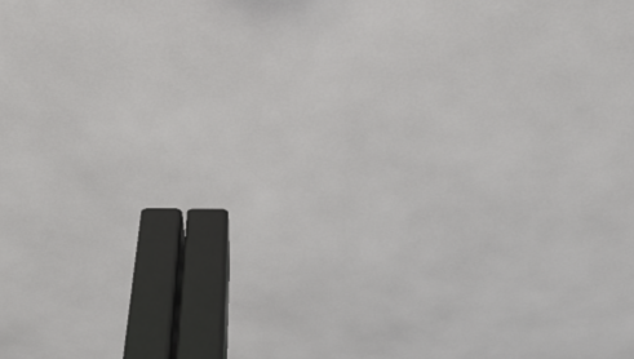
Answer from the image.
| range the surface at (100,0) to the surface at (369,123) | 10 cm |
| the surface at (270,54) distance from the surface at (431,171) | 8 cm |
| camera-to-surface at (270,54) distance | 25 cm |
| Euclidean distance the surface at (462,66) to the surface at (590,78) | 4 cm |
